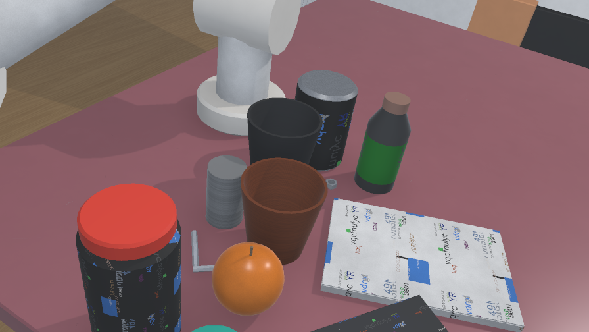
- the can seen at (334, 112) vs the jar seen at (131, 259) nearer camera: jar
- nearer the camera, the hex key seen at (196, 255) or the surface at (391, 219): hex key seen at (196, 255)
- the surface at (288, 255) camera distance (cm): 50.0
